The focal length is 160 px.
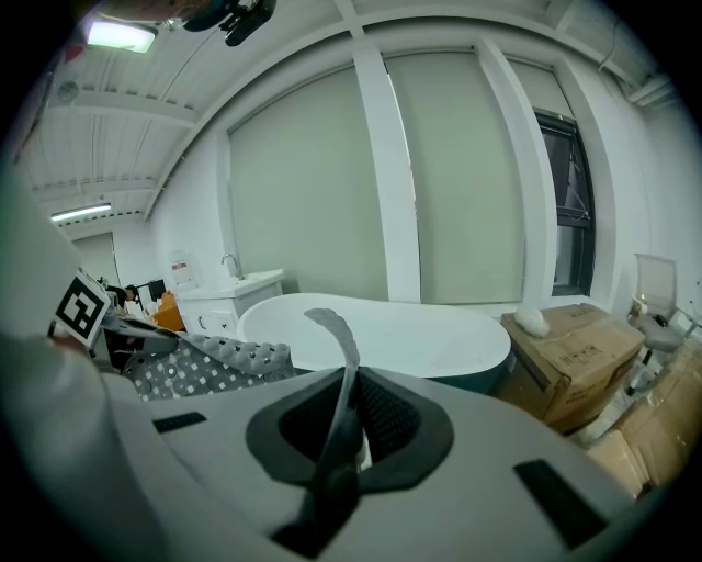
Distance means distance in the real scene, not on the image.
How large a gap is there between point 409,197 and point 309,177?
823 millimetres

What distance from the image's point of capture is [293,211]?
1.30 meters

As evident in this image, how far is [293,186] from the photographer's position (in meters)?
1.25

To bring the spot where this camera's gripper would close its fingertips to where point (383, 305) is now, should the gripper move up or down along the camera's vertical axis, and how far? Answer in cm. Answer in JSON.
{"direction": "down", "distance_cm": 9.0}

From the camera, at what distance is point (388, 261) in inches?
40.57

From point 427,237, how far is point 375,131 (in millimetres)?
791

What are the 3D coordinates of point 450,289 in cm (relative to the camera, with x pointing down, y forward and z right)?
(4.0, 110.0, 70.8)

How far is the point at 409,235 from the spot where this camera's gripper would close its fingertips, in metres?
0.98

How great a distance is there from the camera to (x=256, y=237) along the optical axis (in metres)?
1.49

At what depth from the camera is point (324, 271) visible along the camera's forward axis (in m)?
1.37

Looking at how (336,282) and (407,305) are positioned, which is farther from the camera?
(336,282)

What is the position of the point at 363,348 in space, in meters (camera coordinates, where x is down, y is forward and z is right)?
(0.439, 1.076, 0.075)

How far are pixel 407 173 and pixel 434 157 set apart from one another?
30.7cm

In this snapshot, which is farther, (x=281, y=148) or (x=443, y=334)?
(x=281, y=148)

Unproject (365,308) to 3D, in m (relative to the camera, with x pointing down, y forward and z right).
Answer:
(0.168, 1.088, 0.088)

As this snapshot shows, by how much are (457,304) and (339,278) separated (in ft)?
3.09

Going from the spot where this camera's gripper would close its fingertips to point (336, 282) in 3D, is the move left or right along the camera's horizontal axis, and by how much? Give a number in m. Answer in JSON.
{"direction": "left", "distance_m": 0.128}

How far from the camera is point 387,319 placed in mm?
1048

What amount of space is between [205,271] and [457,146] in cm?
283.5

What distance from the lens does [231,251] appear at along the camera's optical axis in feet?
5.10

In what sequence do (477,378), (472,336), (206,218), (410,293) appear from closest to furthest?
(477,378), (472,336), (410,293), (206,218)

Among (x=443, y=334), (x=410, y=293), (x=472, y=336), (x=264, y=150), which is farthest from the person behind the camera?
(x=264, y=150)

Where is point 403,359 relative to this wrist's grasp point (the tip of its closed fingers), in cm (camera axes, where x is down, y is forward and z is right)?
(43.4, 88.1, 33.2)

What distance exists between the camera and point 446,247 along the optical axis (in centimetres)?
103.7

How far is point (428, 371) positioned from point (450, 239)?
902mm

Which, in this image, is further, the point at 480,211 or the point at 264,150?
the point at 264,150

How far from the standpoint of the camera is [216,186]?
1.32m
